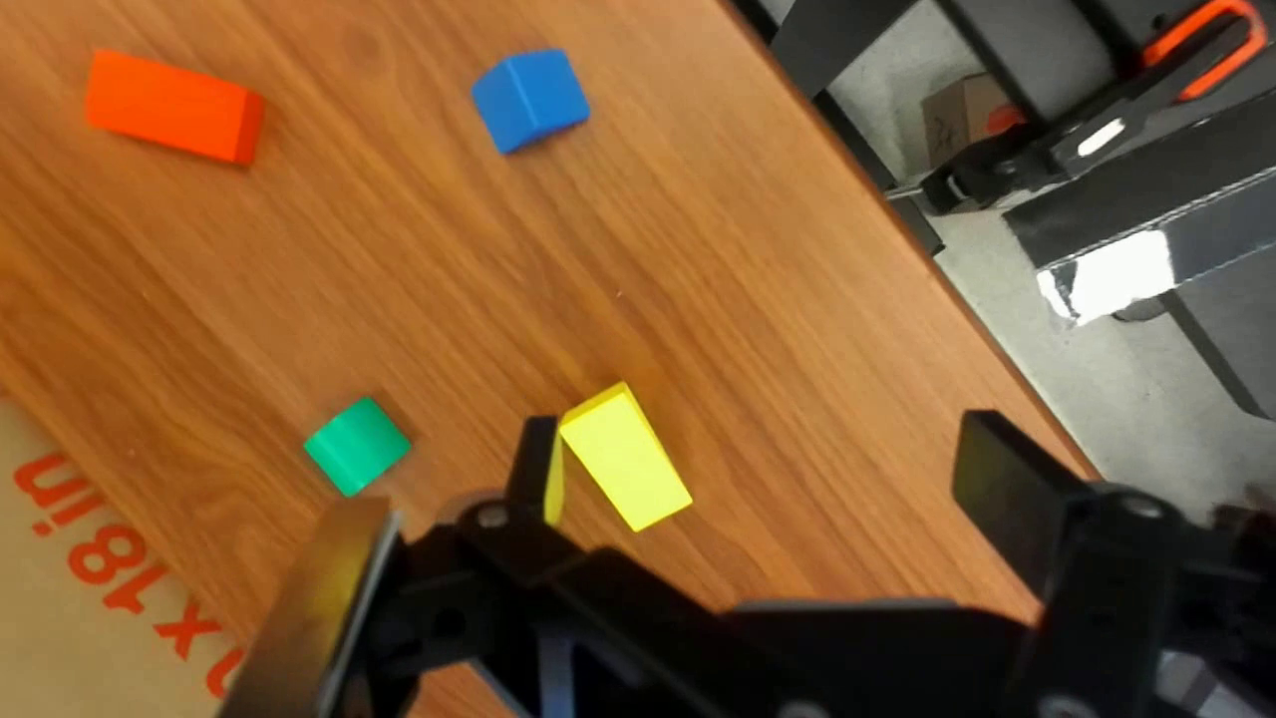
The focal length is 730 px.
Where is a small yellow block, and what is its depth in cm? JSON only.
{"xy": [626, 456], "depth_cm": 29.9}
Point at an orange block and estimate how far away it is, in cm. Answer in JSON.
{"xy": [171, 108], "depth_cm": 28.1}
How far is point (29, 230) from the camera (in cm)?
31.0
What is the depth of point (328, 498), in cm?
32.4
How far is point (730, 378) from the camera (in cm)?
30.8
